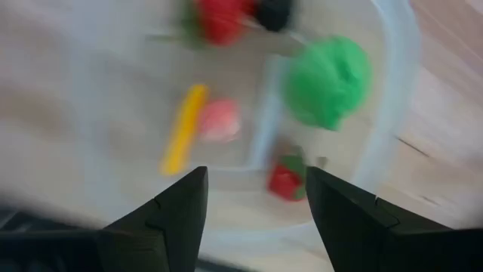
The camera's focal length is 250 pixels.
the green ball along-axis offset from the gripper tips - 52 mm
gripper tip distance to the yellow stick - 88 mm
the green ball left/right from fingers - 42 mm right
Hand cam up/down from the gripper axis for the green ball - up
